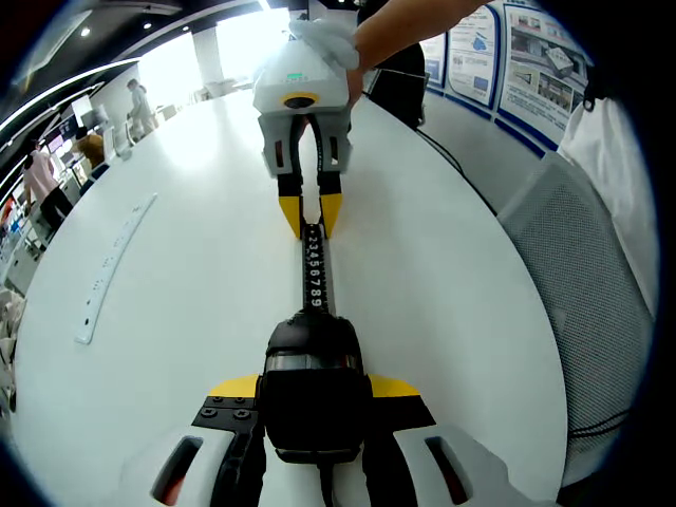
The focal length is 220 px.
Input: Would you say the surface at (x=378, y=142) sits under 600 mm away from the camera?
Output: yes
Input: is the surface at (x=218, y=163) nearer to camera compared to the surface at (x=183, y=278)
Output: no
Input: Calculate the distance from the surface at (x=211, y=90) to the surface at (x=415, y=393). Give it in millimeters.
Output: 5073
Input: Which one is closer up, the surface at (x=211, y=90) or the surface at (x=473, y=128)?
Output: surface at (x=473, y=128)
